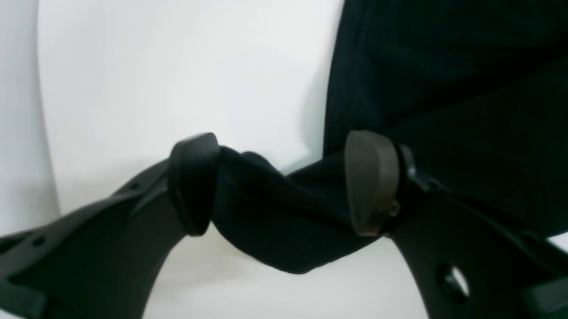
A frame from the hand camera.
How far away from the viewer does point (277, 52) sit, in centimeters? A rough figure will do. The camera is 19 cm from point (277, 52).
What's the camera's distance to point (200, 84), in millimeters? 202 mm from the camera.
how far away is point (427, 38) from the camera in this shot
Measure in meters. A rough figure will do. Maybe 0.17 m.
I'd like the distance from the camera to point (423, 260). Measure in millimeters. The depth is 76 mm.
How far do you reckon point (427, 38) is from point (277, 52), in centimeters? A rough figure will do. It comes to 11 cm.
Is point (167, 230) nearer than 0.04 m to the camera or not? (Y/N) N.
